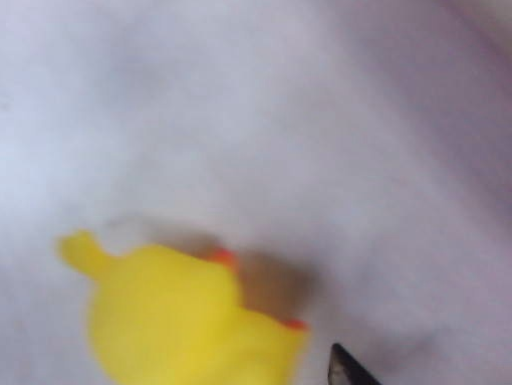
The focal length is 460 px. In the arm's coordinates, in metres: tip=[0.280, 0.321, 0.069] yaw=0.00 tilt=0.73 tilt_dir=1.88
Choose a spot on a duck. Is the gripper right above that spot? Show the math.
Duck: pixel (180, 332)
Going straight down, the gripper lands at: (156, 350)
Offset right in the image ≈ 0.005 m
Offset up in the image ≈ 0.003 m
Image right, in the arm's axes = (cos(yaw), sin(yaw)) = (cos(0.00), sin(0.00)) = (1.000, 0.000)
Image up, in the arm's axes = (-sin(yaw), cos(yaw)) = (0.000, 1.000)
Move = offset right × image right + offset up × image up = 0.005 × (1.000, 0.000) + 0.003 × (0.000, 1.000) = (0.005, 0.003) m
Goal = tip + move = (0.280, 0.321) + (0.005, 0.003) = (0.285, 0.324) m
Distance to move = √(0.005² + 0.003²) = 0.006 m
Lined up (within 0.02 m)? 0.006 < 0.02, so yes
